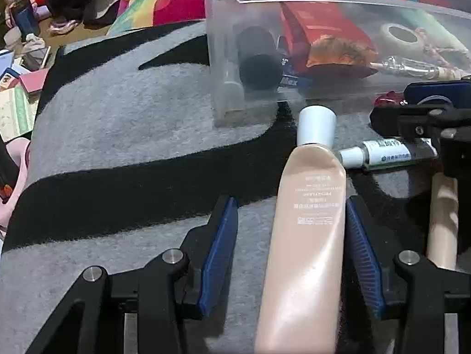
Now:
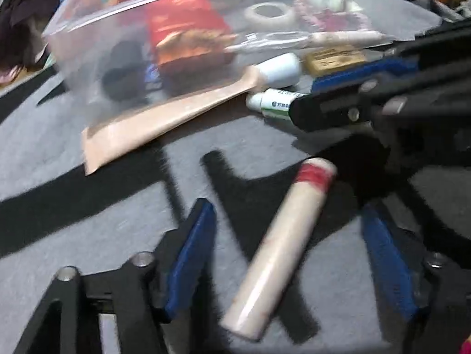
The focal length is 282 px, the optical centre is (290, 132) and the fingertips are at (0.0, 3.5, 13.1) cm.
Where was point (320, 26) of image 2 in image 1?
[440, 61]
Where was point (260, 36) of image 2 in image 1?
[399, 60]
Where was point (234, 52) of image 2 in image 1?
[376, 69]
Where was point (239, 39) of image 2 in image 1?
[382, 58]
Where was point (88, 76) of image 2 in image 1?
[222, 55]
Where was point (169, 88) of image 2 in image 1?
[306, 89]
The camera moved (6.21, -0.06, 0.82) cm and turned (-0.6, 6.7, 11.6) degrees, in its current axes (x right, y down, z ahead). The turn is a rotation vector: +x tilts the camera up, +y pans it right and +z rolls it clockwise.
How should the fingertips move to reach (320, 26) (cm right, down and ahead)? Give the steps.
In image 1: (440, 61)
Lens distortion: too large to triangulate
Depth ≈ 18.8 cm
Right of the camera ≈ 2.1 cm
Down from the camera ≈ -7.4 cm
From the fingertips = (right, down, depth) - fingertips = (2.1, -7.4, 18.8) - (0.0, 3.5, 13.1) = (2.1, -10.9, 5.7) cm
Between the fingers? no
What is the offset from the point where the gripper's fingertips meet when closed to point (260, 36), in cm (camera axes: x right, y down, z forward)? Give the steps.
In image 1: (399, 60)
Lens distortion: too large to triangulate
Depth ≈ 17.2 cm
Right of the camera ≈ -1.9 cm
Down from the camera ≈ -6.1 cm
From the fingertips = (right, down, depth) - fingertips = (-1.9, -6.1, 17.2) - (0.0, 3.5, 13.1) = (-1.9, -9.6, 4.1) cm
Between the fingers? no
